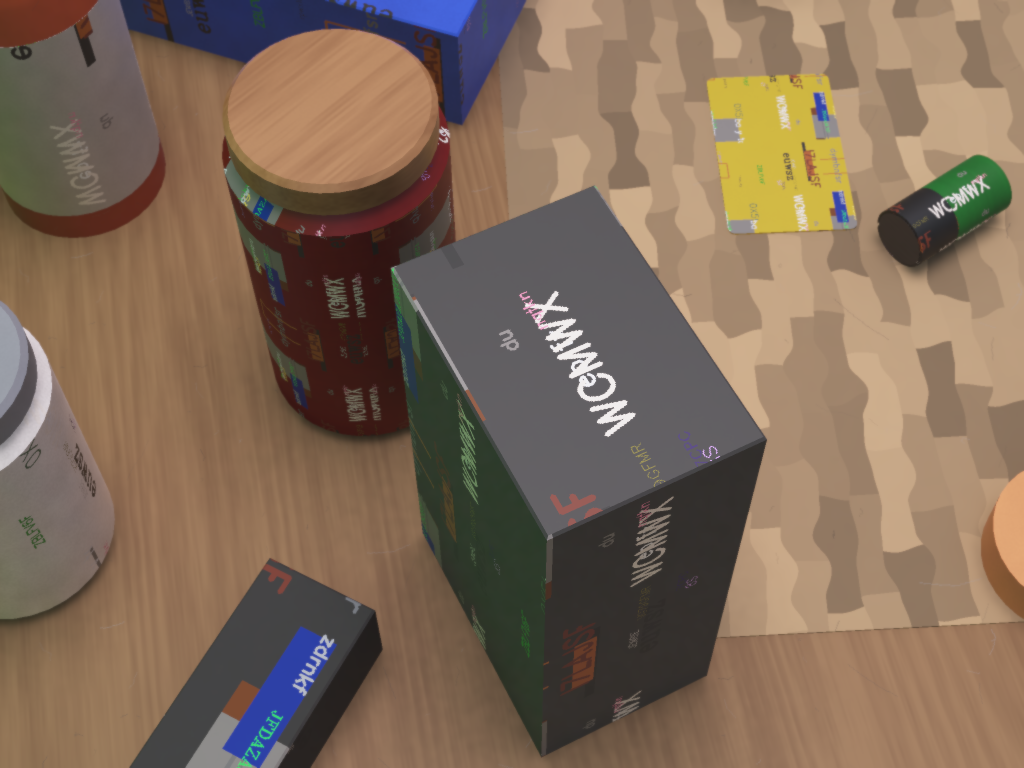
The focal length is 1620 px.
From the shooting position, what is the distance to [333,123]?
510 millimetres

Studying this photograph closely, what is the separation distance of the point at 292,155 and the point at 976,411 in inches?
11.40

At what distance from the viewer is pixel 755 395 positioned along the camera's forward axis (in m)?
0.633

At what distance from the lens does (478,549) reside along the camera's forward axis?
1.669 ft

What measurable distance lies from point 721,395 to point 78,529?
0.248 metres

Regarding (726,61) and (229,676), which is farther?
(726,61)

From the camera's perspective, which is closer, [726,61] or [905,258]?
[905,258]

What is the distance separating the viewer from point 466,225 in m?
0.679

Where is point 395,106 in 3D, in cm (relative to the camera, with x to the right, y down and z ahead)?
(-3.7, -8.8, 51.3)

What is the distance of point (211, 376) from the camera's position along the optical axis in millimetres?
640

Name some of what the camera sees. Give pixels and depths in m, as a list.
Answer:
- card [780,155]: 0.695 m
- jar [336,213]: 0.506 m

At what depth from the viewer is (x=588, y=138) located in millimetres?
702

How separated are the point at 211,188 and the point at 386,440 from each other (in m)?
0.147

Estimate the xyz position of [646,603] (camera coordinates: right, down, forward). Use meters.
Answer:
(0.040, 0.066, 0.485)

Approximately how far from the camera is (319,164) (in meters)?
0.501

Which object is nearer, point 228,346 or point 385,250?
point 385,250

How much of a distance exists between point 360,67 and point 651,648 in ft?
0.684

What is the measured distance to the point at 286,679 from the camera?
53.6 cm
